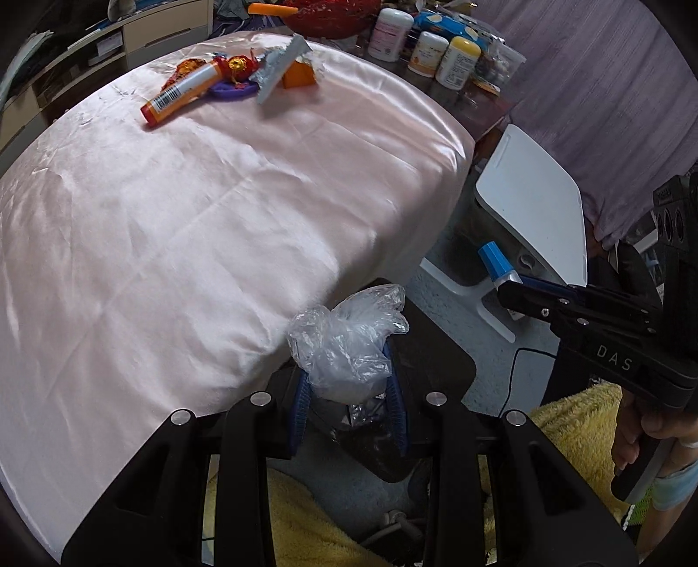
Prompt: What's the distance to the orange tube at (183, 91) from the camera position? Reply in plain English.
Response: About 17.2 cm from the camera.

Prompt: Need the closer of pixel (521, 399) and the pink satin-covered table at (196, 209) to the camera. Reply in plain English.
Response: Pretty sure it's the pink satin-covered table at (196, 209).

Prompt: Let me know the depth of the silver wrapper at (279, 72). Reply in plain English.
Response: The silver wrapper at (279, 72) sits about 17.0 cm away.

